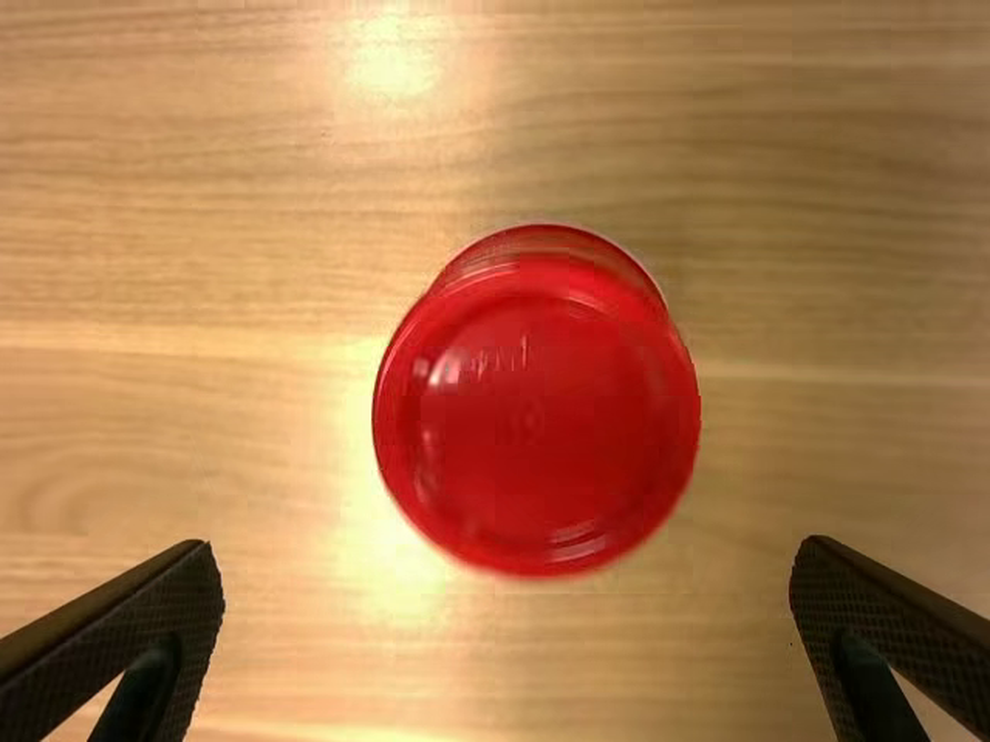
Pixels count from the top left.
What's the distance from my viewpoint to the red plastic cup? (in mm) Around 114 mm.
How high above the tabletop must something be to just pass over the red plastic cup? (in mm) Around 110 mm.
